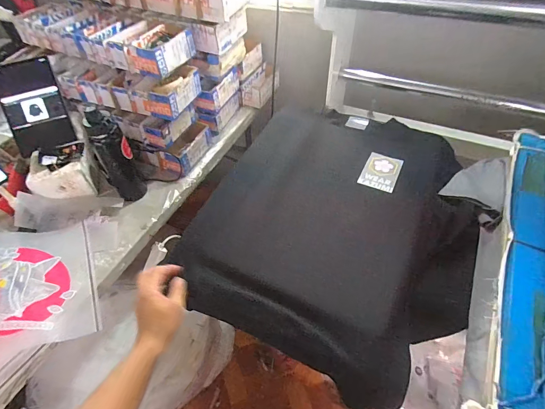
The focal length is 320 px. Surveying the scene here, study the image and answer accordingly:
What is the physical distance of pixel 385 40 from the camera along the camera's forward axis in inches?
43.62

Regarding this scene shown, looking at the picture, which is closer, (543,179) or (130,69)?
(543,179)

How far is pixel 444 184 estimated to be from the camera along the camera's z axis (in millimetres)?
772

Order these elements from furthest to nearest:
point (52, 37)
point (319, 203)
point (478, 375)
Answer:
1. point (52, 37)
2. point (319, 203)
3. point (478, 375)

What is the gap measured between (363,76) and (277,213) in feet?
1.710

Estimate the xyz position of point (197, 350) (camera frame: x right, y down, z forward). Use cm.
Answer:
(-23.4, 44.8, 97.5)

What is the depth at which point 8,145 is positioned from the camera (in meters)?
1.006

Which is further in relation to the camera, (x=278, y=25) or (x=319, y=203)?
(x=278, y=25)

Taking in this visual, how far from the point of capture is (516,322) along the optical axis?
1.605 feet

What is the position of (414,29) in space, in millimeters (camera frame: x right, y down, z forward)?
(449, -559, 1080)

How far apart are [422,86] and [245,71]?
0.548m

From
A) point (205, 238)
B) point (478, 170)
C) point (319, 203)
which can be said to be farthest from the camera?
point (478, 170)

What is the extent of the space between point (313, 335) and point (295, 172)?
362 mm

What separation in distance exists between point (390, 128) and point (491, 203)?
28.7 centimetres

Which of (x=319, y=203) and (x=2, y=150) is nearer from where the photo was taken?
(x=319, y=203)

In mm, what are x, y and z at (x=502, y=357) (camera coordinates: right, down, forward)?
(308, 207, 467)

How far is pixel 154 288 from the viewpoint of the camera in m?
0.489

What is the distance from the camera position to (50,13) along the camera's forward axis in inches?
39.26

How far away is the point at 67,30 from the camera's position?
88.7 centimetres

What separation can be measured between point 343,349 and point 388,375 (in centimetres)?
7.4

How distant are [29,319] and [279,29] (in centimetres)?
106.2

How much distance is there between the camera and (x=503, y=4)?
2.206 ft

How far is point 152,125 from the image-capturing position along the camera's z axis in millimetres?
890
